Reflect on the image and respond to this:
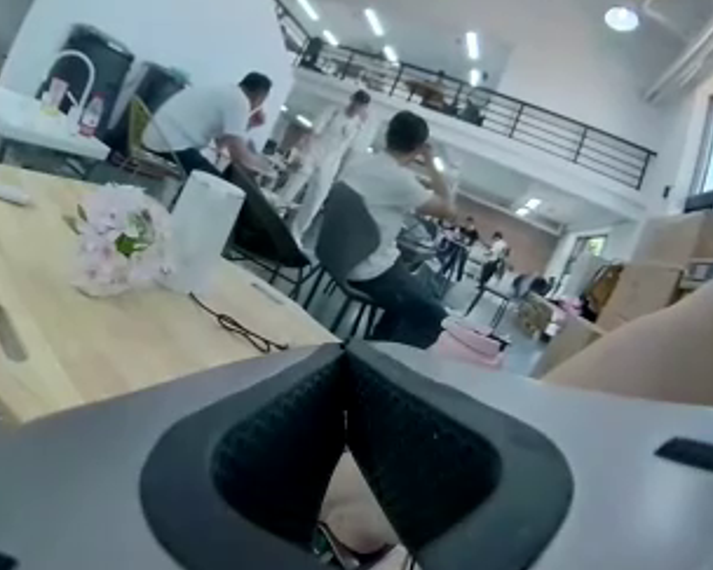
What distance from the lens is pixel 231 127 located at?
1.695 meters

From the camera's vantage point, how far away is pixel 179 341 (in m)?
0.612

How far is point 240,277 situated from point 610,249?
6626mm

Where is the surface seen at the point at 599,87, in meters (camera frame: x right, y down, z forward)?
(4.251, -3.012, 4.767)

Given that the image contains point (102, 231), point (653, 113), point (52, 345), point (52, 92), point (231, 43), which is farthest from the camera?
point (653, 113)

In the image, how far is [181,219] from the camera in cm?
70.4

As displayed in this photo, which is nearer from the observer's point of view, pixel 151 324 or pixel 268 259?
pixel 151 324

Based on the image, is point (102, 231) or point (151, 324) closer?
point (102, 231)

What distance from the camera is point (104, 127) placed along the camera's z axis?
2427 mm

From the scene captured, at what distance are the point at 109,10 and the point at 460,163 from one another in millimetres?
5847

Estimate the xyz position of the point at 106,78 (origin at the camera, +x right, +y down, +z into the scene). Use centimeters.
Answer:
(-207.2, -155.4, 213.8)

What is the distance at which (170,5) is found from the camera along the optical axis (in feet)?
7.737

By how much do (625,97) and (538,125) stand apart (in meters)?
1.641

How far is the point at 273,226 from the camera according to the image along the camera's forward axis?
1.411m

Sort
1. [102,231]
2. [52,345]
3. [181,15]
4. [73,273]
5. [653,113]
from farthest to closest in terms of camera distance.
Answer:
[653,113] → [181,15] → [73,273] → [102,231] → [52,345]

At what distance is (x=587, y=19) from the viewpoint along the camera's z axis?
4.198 metres

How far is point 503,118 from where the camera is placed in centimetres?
551.7

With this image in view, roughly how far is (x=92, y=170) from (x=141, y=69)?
209.5 centimetres

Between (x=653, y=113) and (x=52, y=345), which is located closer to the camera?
(x=52, y=345)

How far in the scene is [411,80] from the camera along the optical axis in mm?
5735

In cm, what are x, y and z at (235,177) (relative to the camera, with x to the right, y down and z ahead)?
(-51.8, -44.2, 140.7)

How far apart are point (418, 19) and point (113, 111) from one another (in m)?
5.143

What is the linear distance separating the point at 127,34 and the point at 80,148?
6.996 ft
